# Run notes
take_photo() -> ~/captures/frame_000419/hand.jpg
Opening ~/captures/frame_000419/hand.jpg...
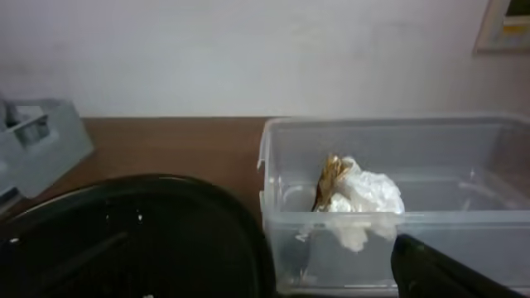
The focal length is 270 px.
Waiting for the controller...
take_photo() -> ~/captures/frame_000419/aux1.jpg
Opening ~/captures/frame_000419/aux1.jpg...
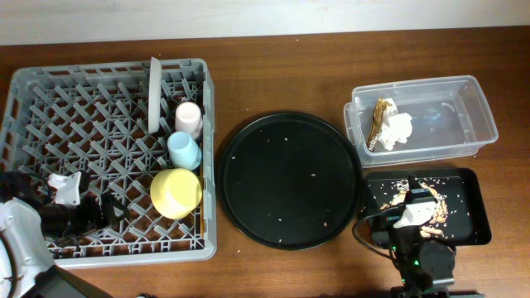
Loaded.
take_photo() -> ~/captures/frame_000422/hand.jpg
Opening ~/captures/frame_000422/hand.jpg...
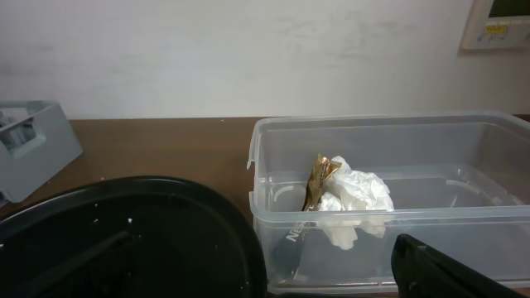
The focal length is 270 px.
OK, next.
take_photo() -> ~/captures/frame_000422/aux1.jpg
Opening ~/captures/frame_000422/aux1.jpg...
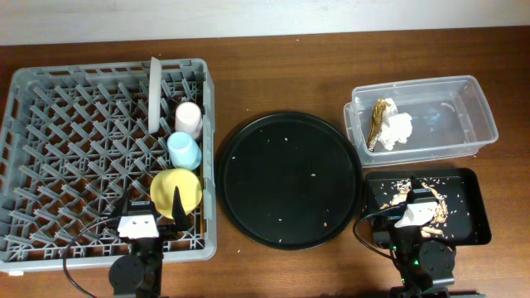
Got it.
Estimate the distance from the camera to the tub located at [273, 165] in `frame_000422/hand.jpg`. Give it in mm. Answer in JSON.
{"answer_mm": 380}
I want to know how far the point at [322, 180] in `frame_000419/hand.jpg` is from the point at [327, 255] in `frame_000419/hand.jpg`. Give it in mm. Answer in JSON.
{"answer_mm": 118}
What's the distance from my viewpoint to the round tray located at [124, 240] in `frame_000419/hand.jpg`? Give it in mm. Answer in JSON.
{"answer_mm": 88}
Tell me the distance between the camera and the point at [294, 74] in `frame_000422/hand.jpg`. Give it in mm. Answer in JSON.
{"answer_mm": 582}
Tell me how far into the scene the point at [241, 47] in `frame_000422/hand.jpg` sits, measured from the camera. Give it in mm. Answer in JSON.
{"answer_mm": 562}
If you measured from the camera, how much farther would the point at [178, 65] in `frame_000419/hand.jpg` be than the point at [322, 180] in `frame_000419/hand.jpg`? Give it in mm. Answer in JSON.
{"answer_mm": 264}
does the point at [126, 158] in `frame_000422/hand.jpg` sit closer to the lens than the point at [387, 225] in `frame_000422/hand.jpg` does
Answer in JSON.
{"answer": false}
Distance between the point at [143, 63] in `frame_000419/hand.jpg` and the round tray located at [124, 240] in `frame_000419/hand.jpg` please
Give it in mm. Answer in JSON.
{"answer_mm": 600}
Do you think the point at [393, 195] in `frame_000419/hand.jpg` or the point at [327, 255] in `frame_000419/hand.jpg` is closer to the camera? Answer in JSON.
{"answer": "point at [327, 255] in `frame_000419/hand.jpg`"}
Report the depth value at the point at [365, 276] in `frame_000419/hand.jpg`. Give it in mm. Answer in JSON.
{"answer_mm": 251}
